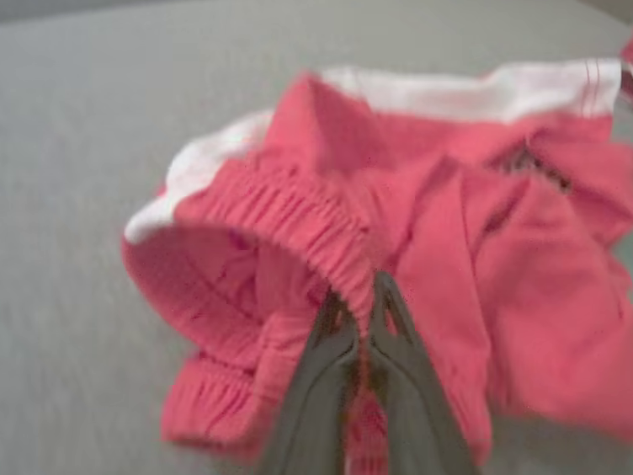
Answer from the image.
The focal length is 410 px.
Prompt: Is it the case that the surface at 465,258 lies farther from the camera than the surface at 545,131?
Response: No

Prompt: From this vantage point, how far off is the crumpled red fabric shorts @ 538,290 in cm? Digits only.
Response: 12.8

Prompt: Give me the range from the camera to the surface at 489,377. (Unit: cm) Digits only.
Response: 12.8

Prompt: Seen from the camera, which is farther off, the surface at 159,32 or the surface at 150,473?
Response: surface at 159,32

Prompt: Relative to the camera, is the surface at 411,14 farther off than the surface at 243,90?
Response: Yes

